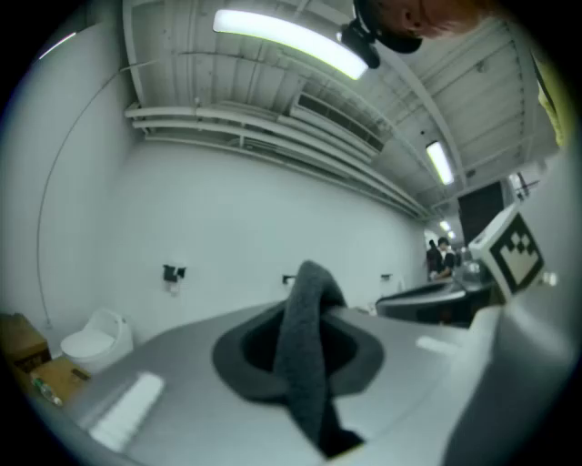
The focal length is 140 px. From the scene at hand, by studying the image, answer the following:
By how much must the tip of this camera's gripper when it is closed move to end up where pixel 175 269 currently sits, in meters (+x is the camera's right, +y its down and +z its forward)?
(-0.976, 0.248, 0.805)

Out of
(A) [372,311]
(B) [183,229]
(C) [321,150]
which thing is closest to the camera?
(B) [183,229]

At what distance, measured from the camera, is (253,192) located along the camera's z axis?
1462mm

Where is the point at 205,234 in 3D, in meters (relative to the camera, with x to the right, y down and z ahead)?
(-0.810, 0.007, 1.172)

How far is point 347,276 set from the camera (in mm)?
1715

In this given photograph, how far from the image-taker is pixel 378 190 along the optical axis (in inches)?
91.25

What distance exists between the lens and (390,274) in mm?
2070

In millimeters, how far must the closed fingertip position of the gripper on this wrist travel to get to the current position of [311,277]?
36

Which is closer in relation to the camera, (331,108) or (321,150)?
(331,108)

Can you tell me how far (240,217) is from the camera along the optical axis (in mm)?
1343

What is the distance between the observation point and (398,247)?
8.051ft

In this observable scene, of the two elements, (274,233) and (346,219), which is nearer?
(274,233)

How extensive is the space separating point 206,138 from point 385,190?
280.8 cm

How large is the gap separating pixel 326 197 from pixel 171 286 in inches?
81.14

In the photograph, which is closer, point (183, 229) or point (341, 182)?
point (183, 229)

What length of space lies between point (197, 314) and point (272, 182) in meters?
1.595

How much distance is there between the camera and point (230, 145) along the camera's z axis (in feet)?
4.601

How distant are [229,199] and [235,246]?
1.622ft

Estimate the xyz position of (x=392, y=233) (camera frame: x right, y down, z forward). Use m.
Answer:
(2.067, -0.004, 2.447)

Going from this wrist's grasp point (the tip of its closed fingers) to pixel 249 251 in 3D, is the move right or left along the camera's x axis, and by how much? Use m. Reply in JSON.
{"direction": "left", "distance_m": 0.421}

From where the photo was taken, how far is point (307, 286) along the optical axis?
0.079m

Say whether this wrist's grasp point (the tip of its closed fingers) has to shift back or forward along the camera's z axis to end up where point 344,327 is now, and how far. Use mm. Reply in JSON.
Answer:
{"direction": "back", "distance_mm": 49}

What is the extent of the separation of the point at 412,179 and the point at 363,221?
1607 millimetres

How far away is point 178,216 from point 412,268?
4.352 metres

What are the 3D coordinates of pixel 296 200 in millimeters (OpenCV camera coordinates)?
(64, -410, 1668)

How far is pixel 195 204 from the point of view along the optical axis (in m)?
1.186

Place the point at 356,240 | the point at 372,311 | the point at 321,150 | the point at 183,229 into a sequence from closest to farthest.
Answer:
the point at 183,229 → the point at 372,311 → the point at 321,150 → the point at 356,240
